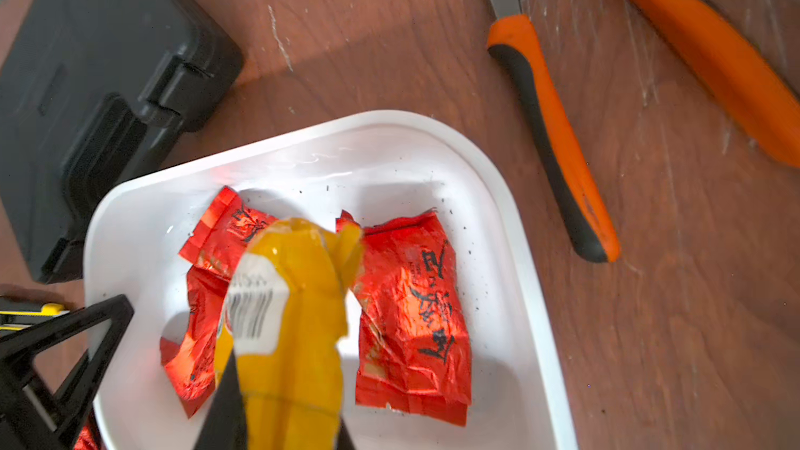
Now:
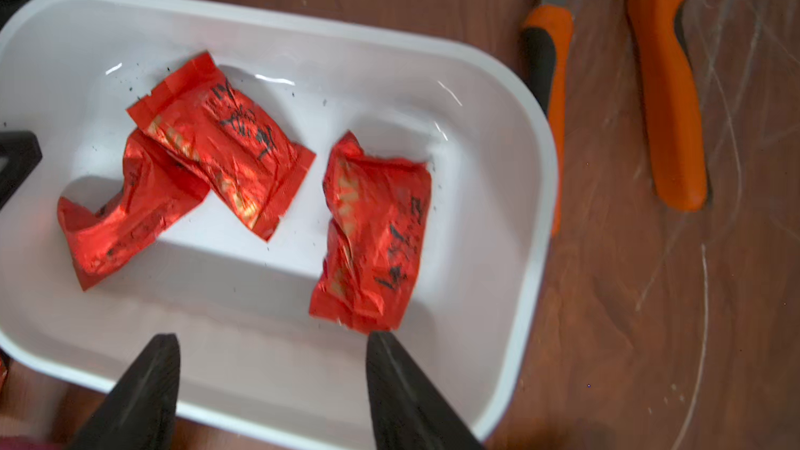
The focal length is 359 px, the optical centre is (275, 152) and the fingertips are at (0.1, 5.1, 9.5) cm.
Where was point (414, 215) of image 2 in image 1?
[432, 270]
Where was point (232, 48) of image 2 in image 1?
[242, 177]
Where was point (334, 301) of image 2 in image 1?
[380, 385]
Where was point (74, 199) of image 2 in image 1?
[169, 336]
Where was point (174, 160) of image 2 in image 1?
[223, 282]
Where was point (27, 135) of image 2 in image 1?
[120, 297]
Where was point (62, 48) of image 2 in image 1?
[130, 224]
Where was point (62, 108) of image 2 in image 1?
[144, 266]
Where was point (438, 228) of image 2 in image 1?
[482, 270]
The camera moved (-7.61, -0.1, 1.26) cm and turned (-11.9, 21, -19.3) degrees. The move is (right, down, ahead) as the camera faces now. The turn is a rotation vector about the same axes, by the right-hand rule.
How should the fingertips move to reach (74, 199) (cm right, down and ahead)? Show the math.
In image 1: (169, 336)
Lens distortion: small
With the camera's turn undone = (169, 336) rotated by (11.9, -21, 19.3) degrees = (-37, 206)
Disparity in x = -37 - 74 = -111 px
Pixels from centre = -37 - 275 = -312 px
Depth = (focal length · move right - pixels from centre · move ahead) / disparity = (359 · (-7.61) - (-312) · 1.26) / (-111) = (-2731.99 - (-393.12)) / (-111) = -2338.87 / (-111) = 21.1 cm
Right of the camera ≈ -11.8 cm
Down from the camera ≈ 2.6 cm
Offset = (right, down, depth) - fingertips = (-11.8, 2.6, 21.1) - (0.1, 5.1, 9.5) = (-11.9, -2.5, 11.6) cm
Between the fingers? no
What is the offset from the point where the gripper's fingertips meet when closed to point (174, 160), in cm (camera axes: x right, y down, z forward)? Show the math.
In image 1: (223, 282)
Lens distortion: small
With the camera's turn undone = (223, 282) rotated by (11.9, -21, 19.3) degrees = (49, 166)
Disparity in x = 49 - 174 = -125 px
Pixels from centre = 49 - 275 = -226 px
Depth = (focal length · move right - pixels from centre · move ahead) / disparity = (359 · (-7.61) - (-226) · 1.26) / (-125) = (-2731.99 - (-284.76)) / (-125) = -2447.23 / (-125) = 19.6 cm
Right of the camera = (x - centre x) · depth / focal length = (174 - 275) · 19.6 / 359 = -5.5 cm
Down from the camera = (y - centre y) · depth / focal length = (160 - 152) · 19.6 / 359 = 0.4 cm
Offset = (right, down, depth) - fingertips = (-5.5, 0.4, 19.6) - (0.1, 5.1, 9.5) = (-5.6, -4.7, 10.1) cm
Between the fingers? no
